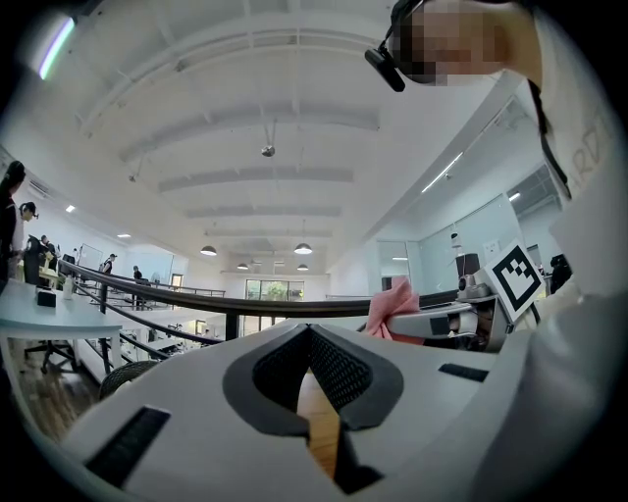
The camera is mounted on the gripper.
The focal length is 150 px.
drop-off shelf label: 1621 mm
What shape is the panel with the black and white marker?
The marker panel is square.
delta depth the spot at (400, 231) vs the cloth at (392, 306) (m)? A rough figure will do.
About 3.9 m further away.
Tell me by how much the spot at (360, 243) is farther from the camera than the spot at (388, 312). [m] A rough figure will do.
Estimated 3.5 m.
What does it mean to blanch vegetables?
Boil briefly, then chill in ice water
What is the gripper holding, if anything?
Nothing, it looks empty
Is the spot at (447, 280) nearer to the camera than the spot at (321, 252), or the other way round?
Pretty sure it's the spot at (447, 280).
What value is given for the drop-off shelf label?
The drop-off shelf label is given as 1621 mm.
Distance from the cloth at (392, 306) to the spot at (267, 181) (m)? A rough figure will do.
4.1 m or so.
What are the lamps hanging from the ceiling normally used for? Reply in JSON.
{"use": "lighting the room"}
